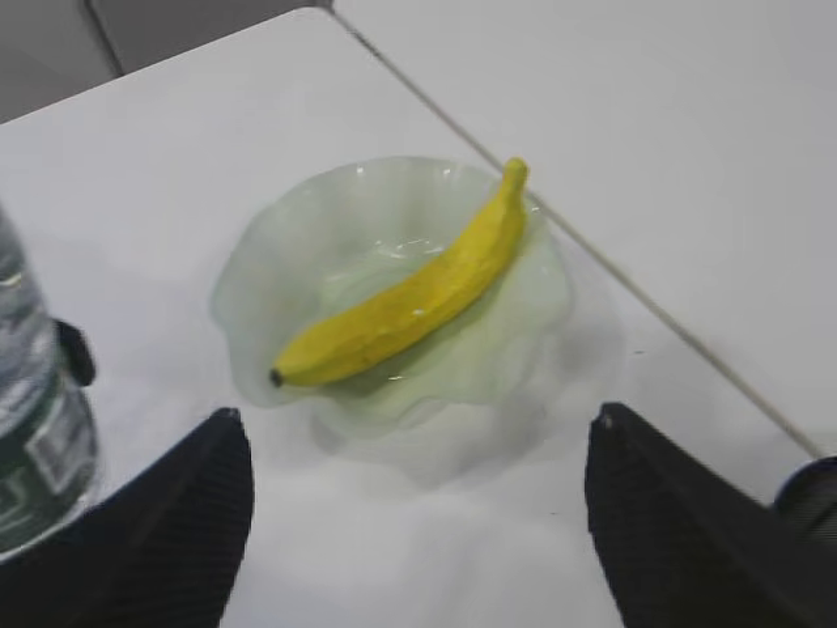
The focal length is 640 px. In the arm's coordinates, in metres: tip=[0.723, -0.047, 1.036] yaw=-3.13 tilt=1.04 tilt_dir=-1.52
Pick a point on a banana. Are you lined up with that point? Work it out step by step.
Banana: at (412, 296)
Going straight down, the gripper lands at: (437, 626)
Gap right in the image ≈ -0.010 m
Gap up in the image ≈ 0.189 m
Image right, in the arm's axes = (cos(yaw), sin(yaw)) = (cos(-3.13), sin(-3.13)) = (-1.000, -0.012)
Image up, in the arm's axes = (-sin(yaw), cos(yaw)) = (0.012, -1.000)
Move = gap right × image right + gap up × image up = -0.010 × (-1.000, -0.012) + 0.189 × (0.012, -1.000) = (0.012, -0.189) m
New position = tip + move = (0.723, -0.047) + (0.012, -0.189) = (0.735, -0.236) m
Length of the move = √(0.012² + (-0.189)²) = 0.189 m
Lined up (within 0.02 m)? 0.189 ≥ 0.02, so no
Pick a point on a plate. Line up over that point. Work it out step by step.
Plate: at (262, 263)
Going straight down, the gripper lands at: (437, 626)
Gap right in the image ≈ -0.114 m
Gap up in the image ≈ 0.224 m
Image right, in the arm's axes = (cos(yaw), sin(yaw)) = (cos(-3.13), sin(-3.13)) = (-1.000, -0.012)
Image up, in the arm's axes = (-sin(yaw), cos(yaw)) = (0.012, -1.000)
Move = gap right × image right + gap up × image up = -0.114 × (-1.000, -0.012) + 0.224 × (0.012, -1.000) = (0.117, -0.223) m
New position = tip + move = (0.723, -0.047) + (0.117, -0.223) = (0.840, -0.270) m
Length of the move = √(0.117² + (-0.223)²) = 0.252 m
Lined up already (within 0.02 m)? 0.252 ≥ 0.02, so no
